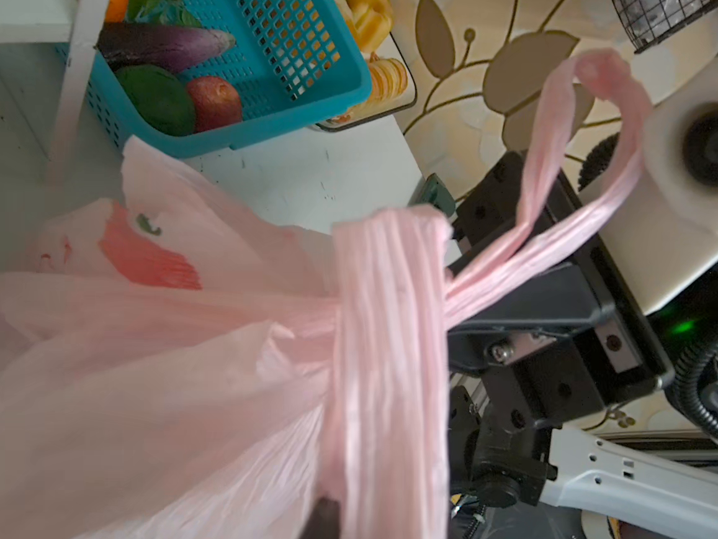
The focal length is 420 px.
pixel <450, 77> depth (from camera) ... 25.0 inches
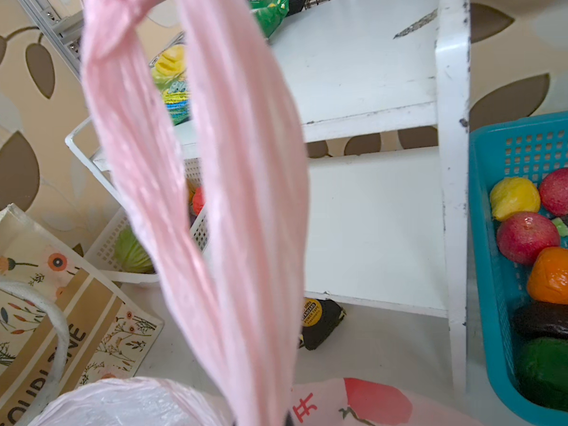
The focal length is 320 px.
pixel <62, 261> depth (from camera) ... 17.5 inches
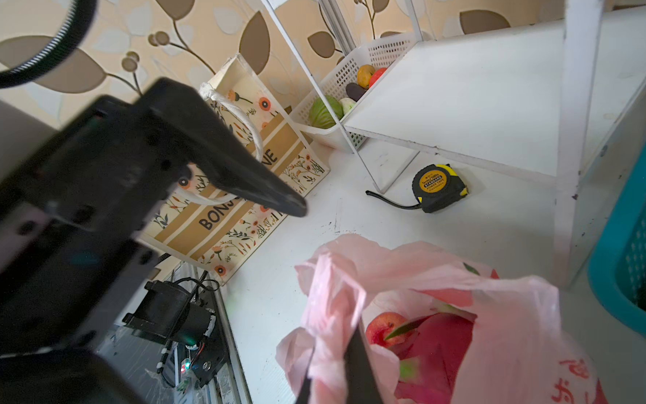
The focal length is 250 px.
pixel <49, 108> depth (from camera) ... 21.0 inches
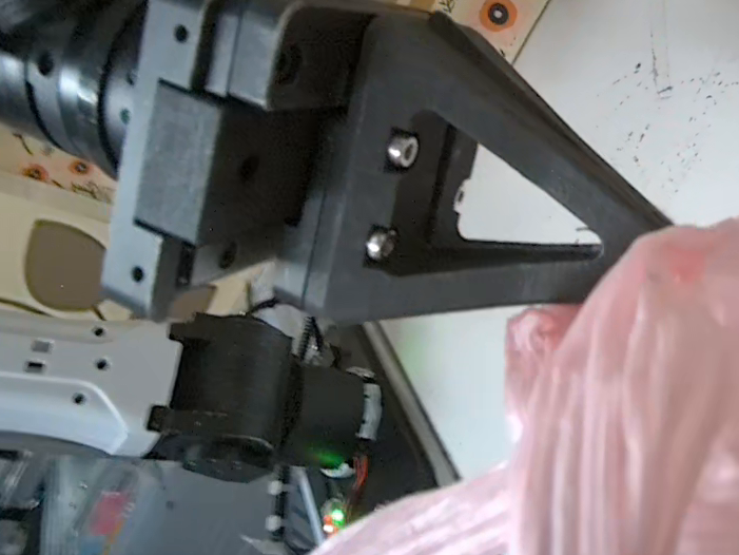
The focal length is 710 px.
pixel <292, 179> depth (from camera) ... 6.5 inches
